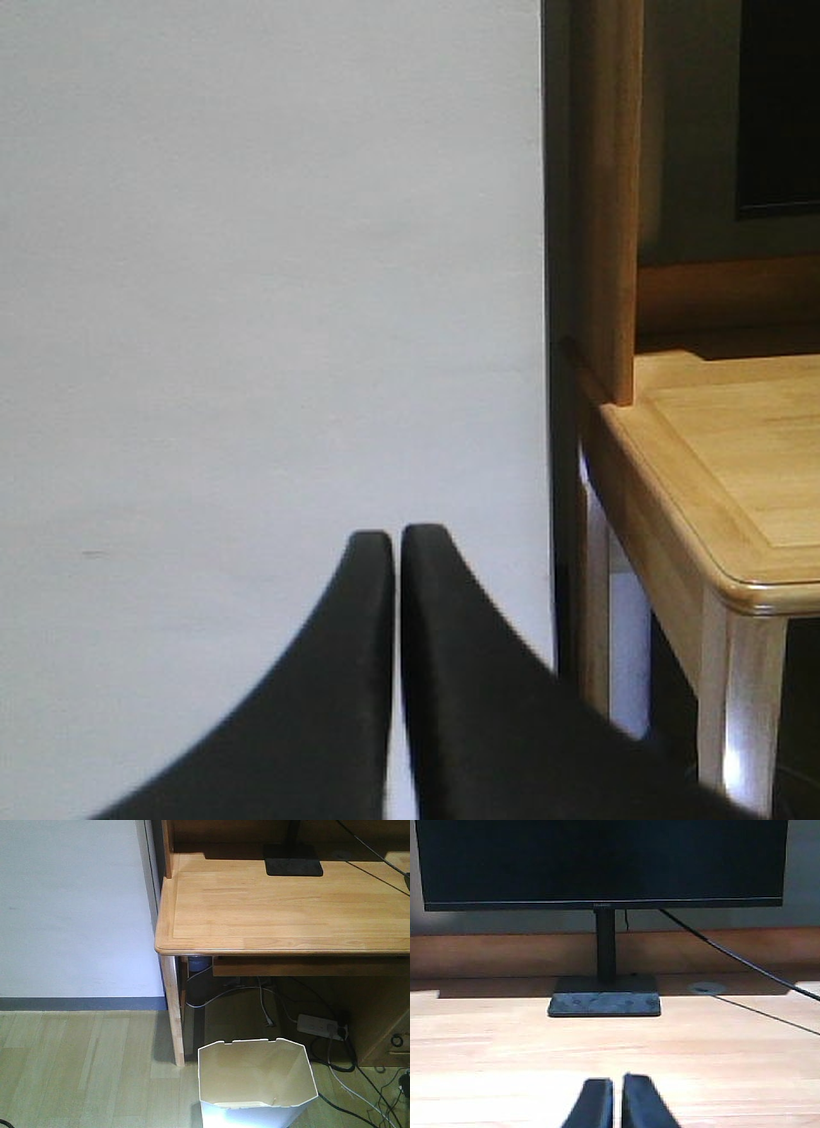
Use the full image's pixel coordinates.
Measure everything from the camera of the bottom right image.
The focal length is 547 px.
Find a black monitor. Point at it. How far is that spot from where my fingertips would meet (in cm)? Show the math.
Where the fingertips would meet: at (616, 1116), depth ≈ 12.0 cm
Black monitor: at (599, 821), depth ≈ 78.5 cm
Ahead = object depth − fingertip depth = 78.5 − 12.0 = 66.5 cm
Right of the fingertips ≈ -2.4 cm
Down from the fingertips ≈ -25.5 cm
Distance = √(ahead² + right² + down²) = √(66.5² + (-2.4)² + (-25.5)²) = 71.3 cm
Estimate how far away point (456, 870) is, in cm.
80.4
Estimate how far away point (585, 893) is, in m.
0.814
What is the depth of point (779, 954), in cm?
101.0
